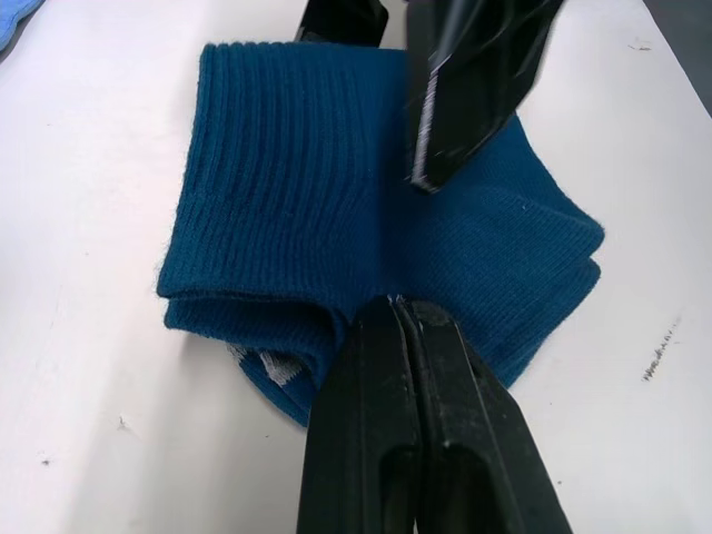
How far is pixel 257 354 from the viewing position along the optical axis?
3.77 inches

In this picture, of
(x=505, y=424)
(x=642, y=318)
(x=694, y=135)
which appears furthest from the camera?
(x=694, y=135)

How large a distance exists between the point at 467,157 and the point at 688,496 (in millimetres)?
80

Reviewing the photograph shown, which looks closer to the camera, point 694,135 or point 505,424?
point 505,424

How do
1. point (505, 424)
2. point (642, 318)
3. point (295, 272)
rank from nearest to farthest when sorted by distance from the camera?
point (505, 424) → point (295, 272) → point (642, 318)

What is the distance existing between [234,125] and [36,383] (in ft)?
0.252

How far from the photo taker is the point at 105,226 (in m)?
0.129

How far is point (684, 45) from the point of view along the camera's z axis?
0.164 metres

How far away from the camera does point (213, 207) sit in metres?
0.087

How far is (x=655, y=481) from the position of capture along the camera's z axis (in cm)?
8.8

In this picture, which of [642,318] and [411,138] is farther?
[642,318]

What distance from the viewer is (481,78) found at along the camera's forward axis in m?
0.075

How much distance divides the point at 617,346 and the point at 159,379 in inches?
4.26

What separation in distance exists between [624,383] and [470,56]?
7.9cm

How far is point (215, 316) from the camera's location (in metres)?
0.082

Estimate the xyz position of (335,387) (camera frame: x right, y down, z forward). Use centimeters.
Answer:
(-0.3, 1.8, 6.7)

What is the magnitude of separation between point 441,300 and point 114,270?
8.8cm

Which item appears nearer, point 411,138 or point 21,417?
point 411,138

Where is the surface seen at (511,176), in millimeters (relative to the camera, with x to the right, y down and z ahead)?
(40, -23, 112)

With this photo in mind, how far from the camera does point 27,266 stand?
0.122 metres

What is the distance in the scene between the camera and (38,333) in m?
0.111

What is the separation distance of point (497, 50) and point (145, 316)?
9.9cm

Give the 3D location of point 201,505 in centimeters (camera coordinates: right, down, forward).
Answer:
(-3.1, 4.8, 8.8)
